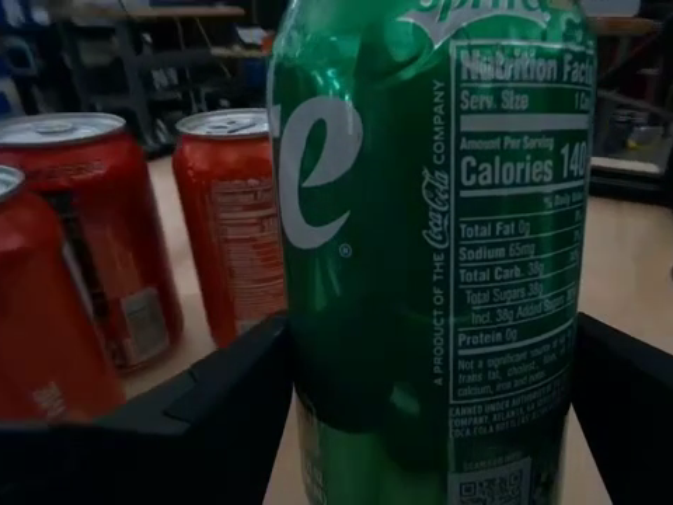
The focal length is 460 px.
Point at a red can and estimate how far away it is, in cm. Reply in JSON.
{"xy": [73, 152], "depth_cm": 18.7}
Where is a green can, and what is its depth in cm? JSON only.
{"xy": [432, 91], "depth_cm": 6.9}
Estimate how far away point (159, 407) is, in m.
0.062
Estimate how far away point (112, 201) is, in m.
0.199
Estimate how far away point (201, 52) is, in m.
3.280
